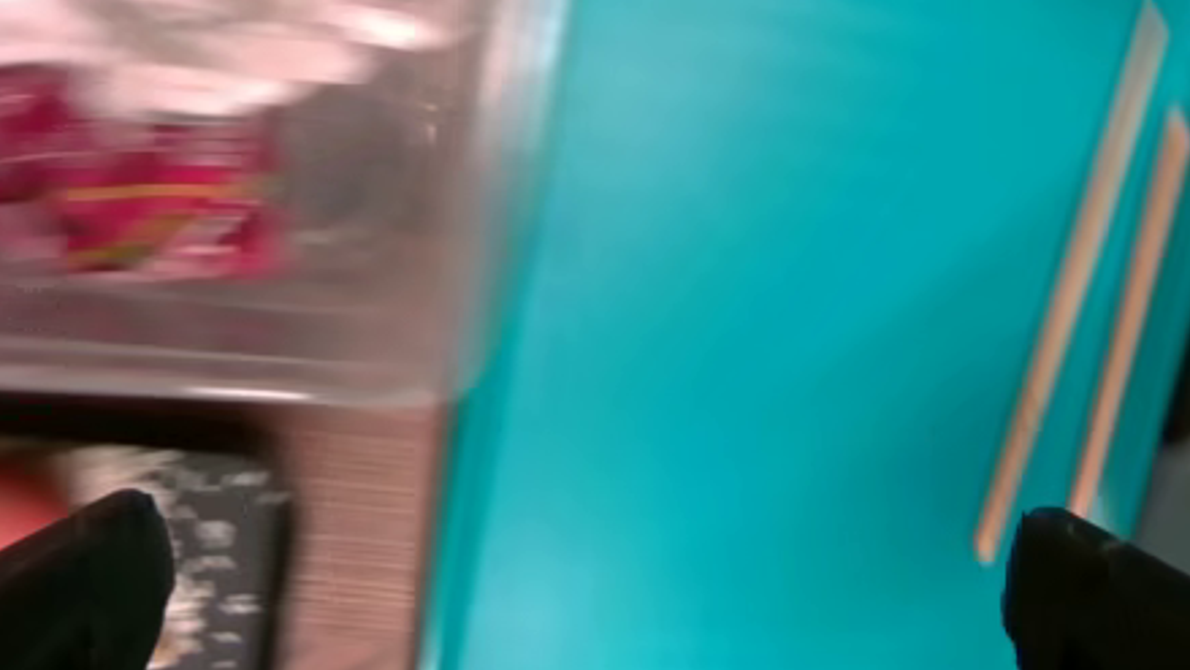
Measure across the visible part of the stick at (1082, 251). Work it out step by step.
Real size ≈ 24.6 cm
Edge pixels: (985, 563), (1158, 12)
Apparent size = sqrt((1158 - 985)^2 + (563 - 12)^2) = 578 px
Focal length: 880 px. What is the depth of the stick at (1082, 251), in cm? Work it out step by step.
Depth = focal length * real size / apparent size = 880 * 24.6 / 578 = 37.5 cm
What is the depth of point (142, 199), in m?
0.255
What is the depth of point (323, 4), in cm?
23.0
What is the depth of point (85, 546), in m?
0.080
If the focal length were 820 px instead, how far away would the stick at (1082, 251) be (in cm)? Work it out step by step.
Depth = focal length * real size / apparent size = 820 * 24.6 / 578 = 34.9 cm
